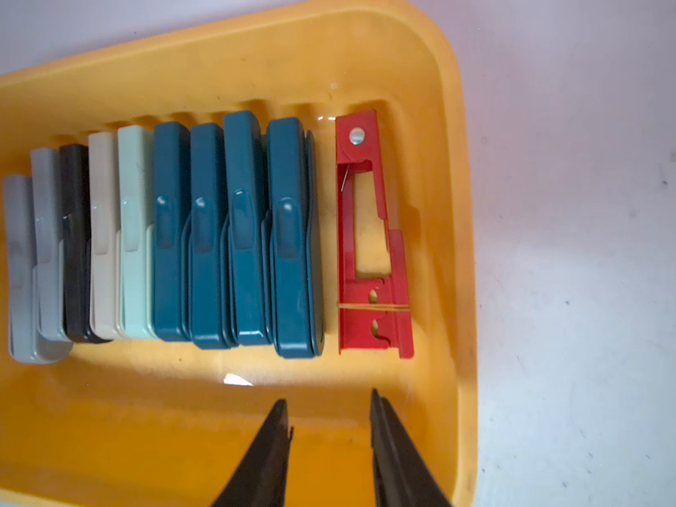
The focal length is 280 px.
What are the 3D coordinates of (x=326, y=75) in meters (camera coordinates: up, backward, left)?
(0.101, -0.173, 0.007)

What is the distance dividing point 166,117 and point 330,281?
16.9cm

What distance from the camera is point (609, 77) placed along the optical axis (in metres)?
0.171

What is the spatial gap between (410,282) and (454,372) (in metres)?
0.074

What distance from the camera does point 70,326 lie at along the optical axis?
0.213 m

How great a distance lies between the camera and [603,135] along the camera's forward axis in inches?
6.69

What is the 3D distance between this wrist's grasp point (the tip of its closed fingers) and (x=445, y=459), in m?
0.073

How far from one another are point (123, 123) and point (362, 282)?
218 millimetres

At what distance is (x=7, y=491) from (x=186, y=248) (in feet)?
0.561

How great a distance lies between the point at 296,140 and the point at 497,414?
205 mm

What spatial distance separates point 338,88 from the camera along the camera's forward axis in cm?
18.2

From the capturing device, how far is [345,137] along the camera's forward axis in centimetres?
18.4

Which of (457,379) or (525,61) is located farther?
(525,61)

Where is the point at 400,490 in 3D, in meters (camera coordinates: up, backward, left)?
(-0.047, -0.060, -0.013)

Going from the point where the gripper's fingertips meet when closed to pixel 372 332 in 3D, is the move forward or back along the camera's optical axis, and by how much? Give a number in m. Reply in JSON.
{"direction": "forward", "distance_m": 0.091}

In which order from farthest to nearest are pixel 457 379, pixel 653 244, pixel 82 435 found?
pixel 82 435
pixel 653 244
pixel 457 379

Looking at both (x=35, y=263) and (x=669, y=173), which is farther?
(x=35, y=263)

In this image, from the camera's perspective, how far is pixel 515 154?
7.04 inches

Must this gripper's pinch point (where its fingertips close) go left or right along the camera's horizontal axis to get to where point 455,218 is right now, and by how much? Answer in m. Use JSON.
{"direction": "right", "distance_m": 0.048}

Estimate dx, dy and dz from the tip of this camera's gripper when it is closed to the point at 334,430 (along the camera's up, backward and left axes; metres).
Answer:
(-0.062, -0.100, 0.003)

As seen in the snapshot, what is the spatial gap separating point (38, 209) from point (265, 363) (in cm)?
20.9

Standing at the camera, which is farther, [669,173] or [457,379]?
[669,173]

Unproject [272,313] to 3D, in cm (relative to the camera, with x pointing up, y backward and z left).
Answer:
(-3.5, -17.8, 4.1)

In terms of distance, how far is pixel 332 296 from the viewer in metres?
0.203

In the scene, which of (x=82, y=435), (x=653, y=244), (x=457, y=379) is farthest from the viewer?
(x=82, y=435)

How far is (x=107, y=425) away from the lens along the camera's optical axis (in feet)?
0.730

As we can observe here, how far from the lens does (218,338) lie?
181 millimetres
